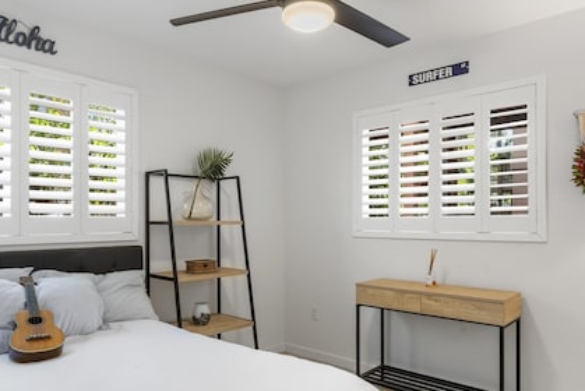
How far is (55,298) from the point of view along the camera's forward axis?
224 cm

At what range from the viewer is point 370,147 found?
3.71 meters

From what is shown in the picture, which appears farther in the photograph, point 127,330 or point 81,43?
point 81,43

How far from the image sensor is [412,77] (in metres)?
3.47

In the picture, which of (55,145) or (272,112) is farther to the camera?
(272,112)

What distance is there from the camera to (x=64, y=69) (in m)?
2.93

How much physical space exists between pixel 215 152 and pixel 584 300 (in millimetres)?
2727

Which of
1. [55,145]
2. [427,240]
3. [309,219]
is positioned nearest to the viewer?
[55,145]

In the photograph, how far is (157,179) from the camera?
3.34 metres

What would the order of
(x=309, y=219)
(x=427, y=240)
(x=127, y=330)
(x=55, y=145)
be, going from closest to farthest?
(x=127, y=330) → (x=55, y=145) → (x=427, y=240) → (x=309, y=219)

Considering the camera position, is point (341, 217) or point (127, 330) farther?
point (341, 217)

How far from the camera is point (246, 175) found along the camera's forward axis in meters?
4.00

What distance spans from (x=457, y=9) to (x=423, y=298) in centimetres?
179

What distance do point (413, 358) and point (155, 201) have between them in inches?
88.0

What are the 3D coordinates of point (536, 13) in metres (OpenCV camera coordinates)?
(1.47, -1.09, 2.80)

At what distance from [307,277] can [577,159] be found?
7.55 feet

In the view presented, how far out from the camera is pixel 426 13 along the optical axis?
2.82 m

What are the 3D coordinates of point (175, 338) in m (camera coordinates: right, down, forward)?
(-0.57, 0.70, 2.21)

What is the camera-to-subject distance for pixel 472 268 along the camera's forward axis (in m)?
3.13

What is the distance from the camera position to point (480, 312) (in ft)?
8.93

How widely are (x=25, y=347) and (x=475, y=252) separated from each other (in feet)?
8.75

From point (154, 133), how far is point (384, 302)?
2.04 metres

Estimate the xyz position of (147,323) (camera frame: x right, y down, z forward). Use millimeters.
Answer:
(-810, 715, 2556)
